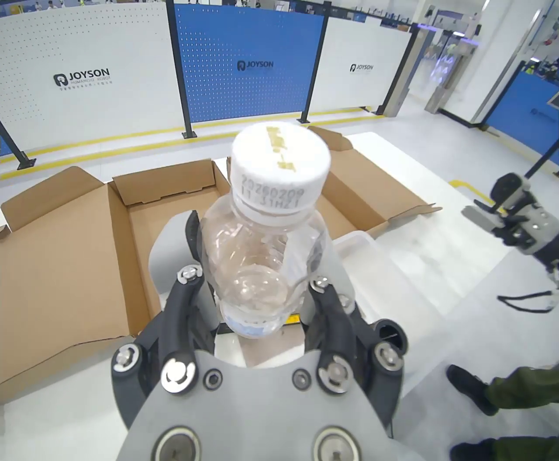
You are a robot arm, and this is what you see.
Question: From point (x=274, y=99), how far is point (x=319, y=48)? [feet]
Answer: 2.4 ft

Question: From point (x=201, y=71), how far is point (x=181, y=142)? [feet]
Answer: 2.2 ft

Question: From point (x=96, y=77), how far is point (x=342, y=77)? [feet]
Answer: 9.0 ft

Question: Which is nearest the camera out of point (x=342, y=77) and point (x=96, y=77)?
Answer: point (x=96, y=77)

Question: Quick one: depth of point (x=274, y=99)? [feet]
Answer: 7.9 ft

Question: For this image, is the camera closer to point (x=319, y=48) or not, when compared with point (x=312, y=292)? Answer yes or no.
Answer: no

Question: I want to know how far point (x=201, y=71) is from the camera. [feet]
Answer: 6.1 ft

Question: Give me the depth of point (x=181, y=142). [feet]
Answer: 7.1 ft

